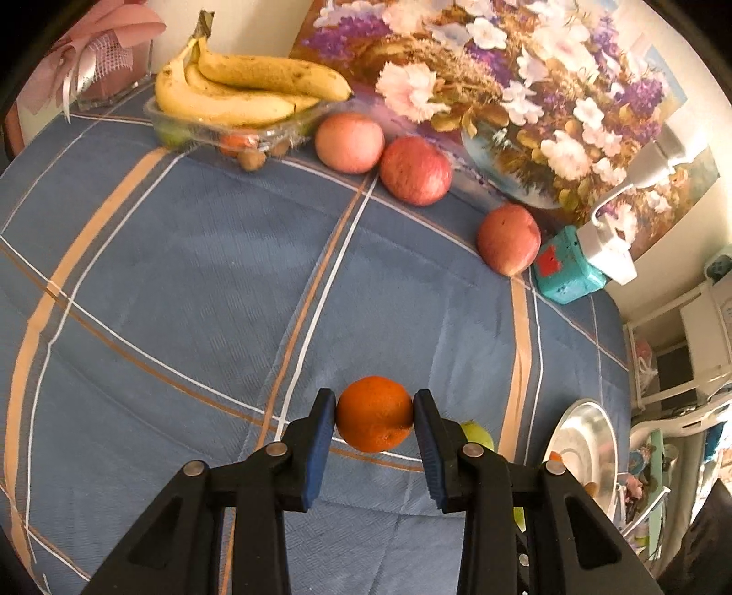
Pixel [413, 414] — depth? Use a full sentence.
Pixel [413, 414] appears at a camera distance of 4.5 inches.
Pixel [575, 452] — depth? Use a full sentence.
Pixel [575, 452] appears at a camera distance of 10.5 inches.
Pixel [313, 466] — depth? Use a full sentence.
Pixel [313, 466] appears at a camera distance of 2.8 inches.
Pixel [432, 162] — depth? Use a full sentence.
Pixel [432, 162] appears at a camera distance of 9.7 inches.
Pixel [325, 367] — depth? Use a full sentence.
Pixel [325, 367] appears at a camera distance of 7.7 inches.
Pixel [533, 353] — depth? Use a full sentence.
Pixel [533, 353] appears at a camera distance of 10.8 inches.
